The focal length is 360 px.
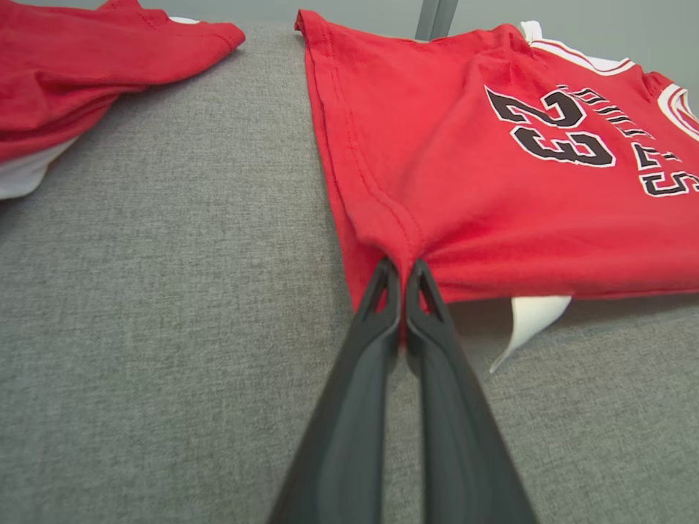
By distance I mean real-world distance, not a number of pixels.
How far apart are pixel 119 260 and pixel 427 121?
0.578ft

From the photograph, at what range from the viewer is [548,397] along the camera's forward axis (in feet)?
0.45

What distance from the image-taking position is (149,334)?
13.2 centimetres

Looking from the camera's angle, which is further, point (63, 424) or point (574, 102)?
point (574, 102)

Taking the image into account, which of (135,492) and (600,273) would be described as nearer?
(135,492)

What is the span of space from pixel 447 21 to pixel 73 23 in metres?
0.58

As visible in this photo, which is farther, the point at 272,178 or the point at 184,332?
the point at 272,178

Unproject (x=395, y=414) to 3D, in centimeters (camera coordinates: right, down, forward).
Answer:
(1.6, 5.3, 12.6)

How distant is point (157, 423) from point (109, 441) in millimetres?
13

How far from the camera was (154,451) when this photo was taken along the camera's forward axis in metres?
0.11

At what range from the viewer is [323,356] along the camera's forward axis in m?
0.13

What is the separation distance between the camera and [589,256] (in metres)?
0.16

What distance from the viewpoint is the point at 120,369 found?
125 mm

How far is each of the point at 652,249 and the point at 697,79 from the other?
3.052ft

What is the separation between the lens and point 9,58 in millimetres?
161

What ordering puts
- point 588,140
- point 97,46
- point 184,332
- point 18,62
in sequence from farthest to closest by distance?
point 588,140
point 97,46
point 18,62
point 184,332

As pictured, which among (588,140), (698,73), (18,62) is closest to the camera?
(18,62)

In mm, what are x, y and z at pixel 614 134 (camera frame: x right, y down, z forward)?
(195, -95, 238)

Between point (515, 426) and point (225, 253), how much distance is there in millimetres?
132

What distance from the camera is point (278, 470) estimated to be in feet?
0.38

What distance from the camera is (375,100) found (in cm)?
22.7

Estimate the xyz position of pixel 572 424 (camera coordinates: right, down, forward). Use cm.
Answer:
(8.7, 6.4, 13.2)

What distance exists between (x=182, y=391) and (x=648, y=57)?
985mm
